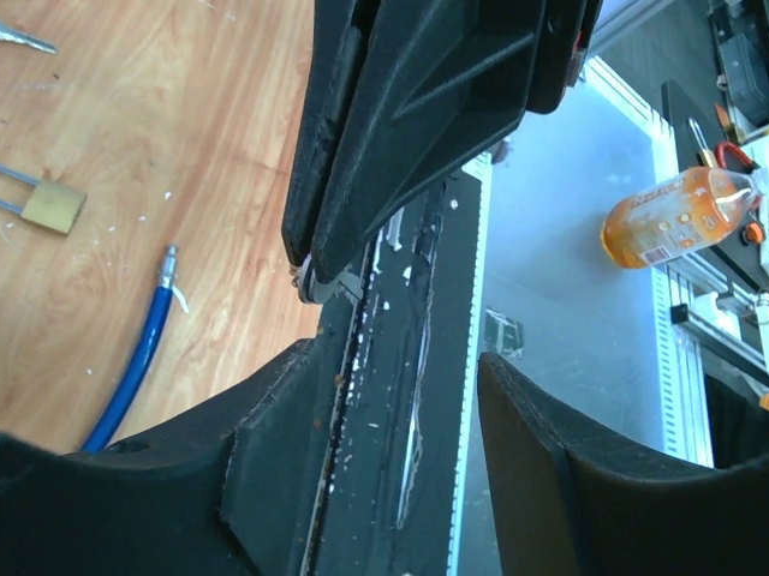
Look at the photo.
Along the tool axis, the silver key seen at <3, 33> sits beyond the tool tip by 0.258 meters.
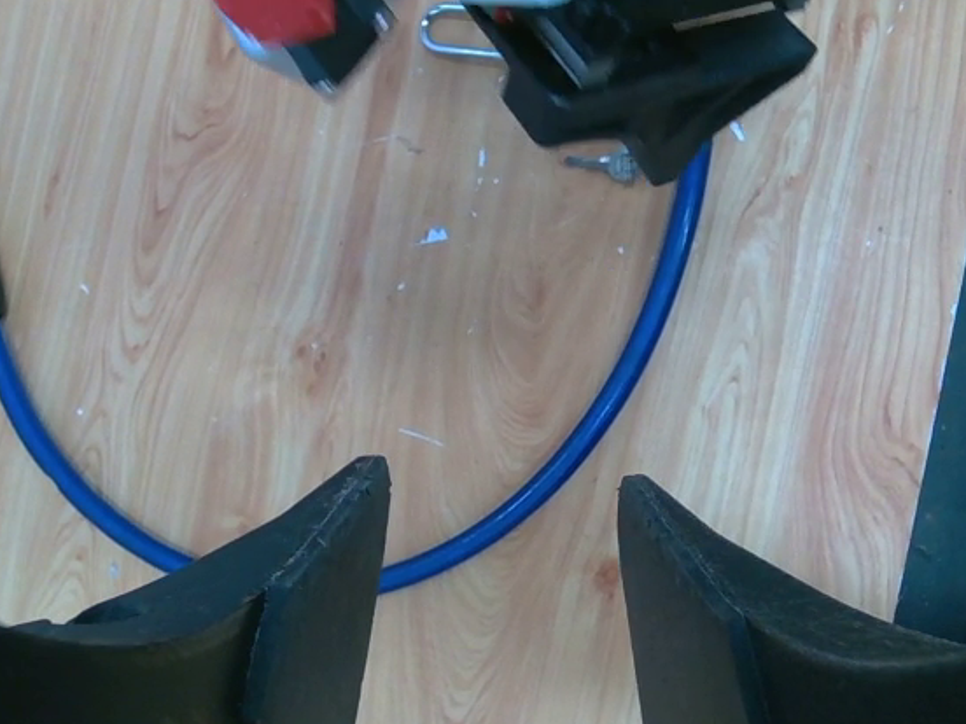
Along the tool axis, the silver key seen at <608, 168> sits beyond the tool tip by 0.213 meters.
